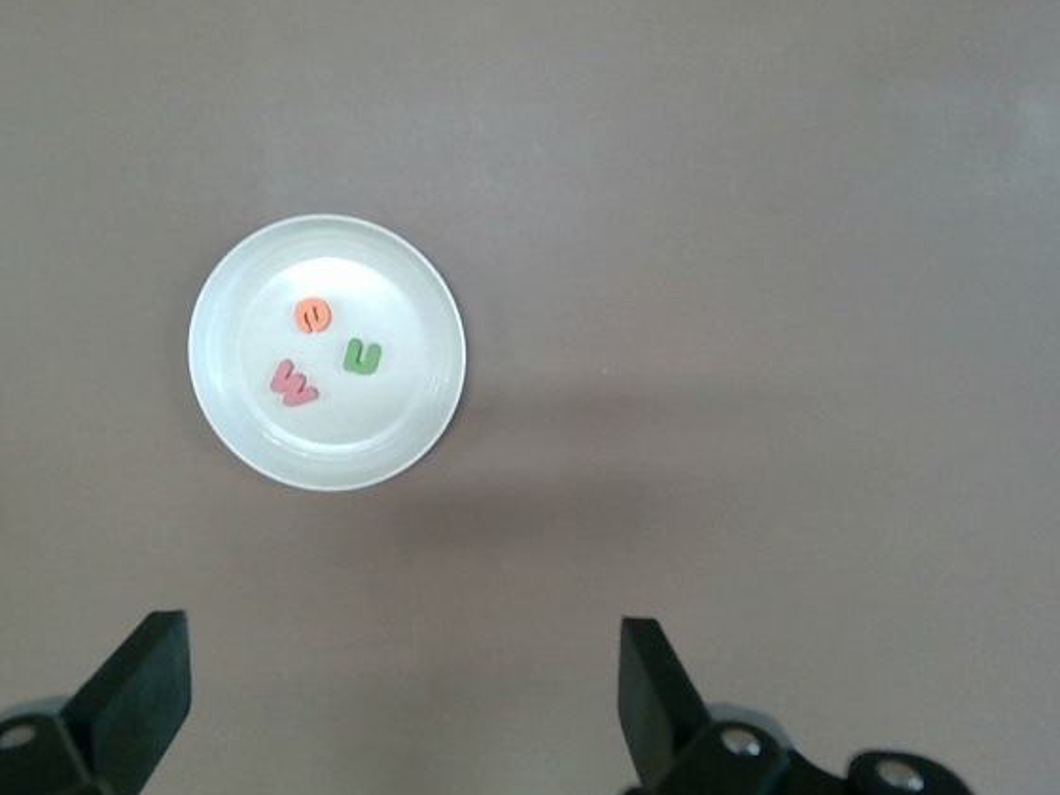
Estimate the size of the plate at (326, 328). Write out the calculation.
True size ≈ 19.8 cm
Edges: (327, 214), (327, 489)
Size in pixels = 489 - 214 = 275 px
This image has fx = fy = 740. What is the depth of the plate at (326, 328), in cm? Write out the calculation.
Depth = focal length × true size / size in pixels = 740 × 19.8 / 275 = 53.3 cm
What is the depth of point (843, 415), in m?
0.547
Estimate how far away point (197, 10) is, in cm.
51.5
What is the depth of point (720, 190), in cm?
52.7
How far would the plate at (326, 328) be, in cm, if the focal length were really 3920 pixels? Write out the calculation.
Depth = focal length × true size / size in pixels = 3920 × 19.8 / 275 = 282.2 cm
